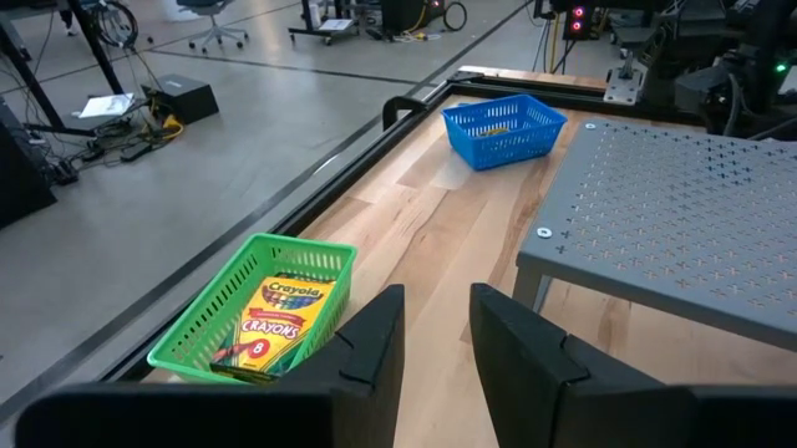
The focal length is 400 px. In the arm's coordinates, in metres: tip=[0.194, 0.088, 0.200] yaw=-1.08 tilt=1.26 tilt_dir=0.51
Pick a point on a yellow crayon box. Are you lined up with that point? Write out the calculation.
Yellow crayon box: pixel (269, 326)
Going straight down, the gripper lands: below the image
Error right in the image ≈ -0.135 m
Error up in the image ≈ 0.141 m
Image right, in the arm's axes = (cos(yaw), sin(yaw)) = (cos(-1.08), sin(-1.08)) = (0.471, -0.882)
Image up, in the arm's axes = (-sin(yaw), cos(yaw)) = (0.882, 0.471)
Move = error right · image right + error up · image up = -0.135 · (0.471, -0.882) + 0.141 · (0.882, 0.471) = (0.061, 0.185) m
New position = tip + move = (0.194, 0.088) + (0.061, 0.185) = (0.255, 0.273) m
Length of the move = √(0.061² + 0.185²) = 0.195 m
Lined up (within 0.02 m)? 0.195 ≥ 0.02, so no
